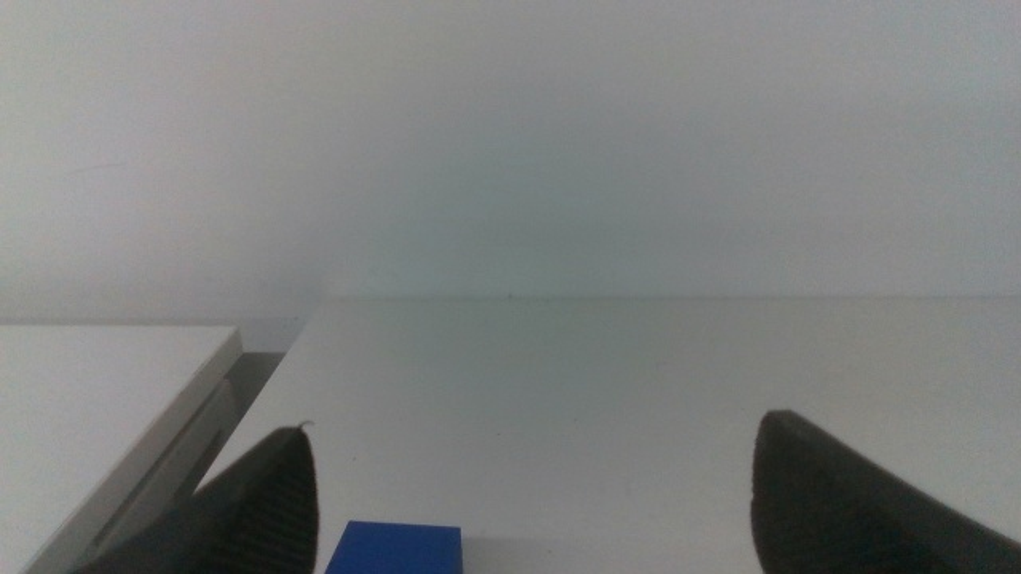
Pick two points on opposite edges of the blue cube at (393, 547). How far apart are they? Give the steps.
Physical size ≈ 5.3 cm
Endpoints: (337, 547), (461, 547)
Size in the image = 461 - 337 = 124 px
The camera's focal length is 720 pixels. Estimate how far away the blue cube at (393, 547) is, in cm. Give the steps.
Distance = focal length × physical size / size in the image = 720 × 5.3 / 124 = 30.8 cm
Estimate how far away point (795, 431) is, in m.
0.11
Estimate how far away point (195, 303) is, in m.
0.68
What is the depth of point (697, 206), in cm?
61.7
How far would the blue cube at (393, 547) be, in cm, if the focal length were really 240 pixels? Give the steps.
Distance = focal length × physical size / size in the image = 240 × 5.3 / 124 = 10.3 cm
